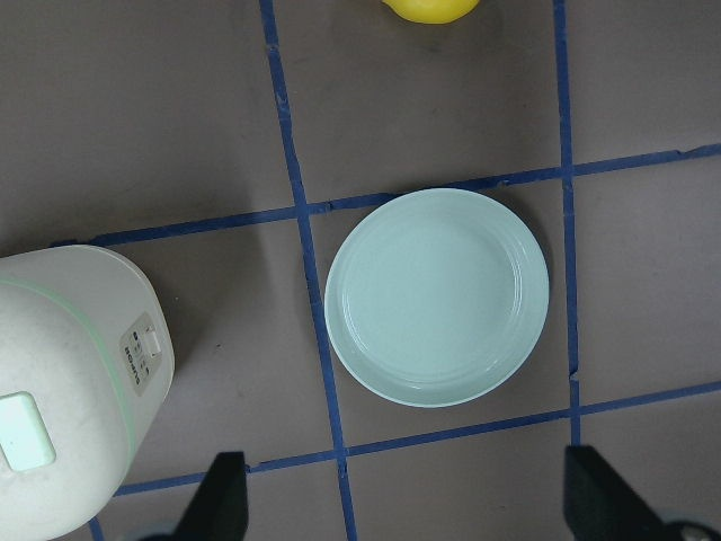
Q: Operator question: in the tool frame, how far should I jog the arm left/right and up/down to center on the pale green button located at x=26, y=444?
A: left: 0.198 meters, then down: 0.049 meters
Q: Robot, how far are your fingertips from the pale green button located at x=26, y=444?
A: ~0.237 meters
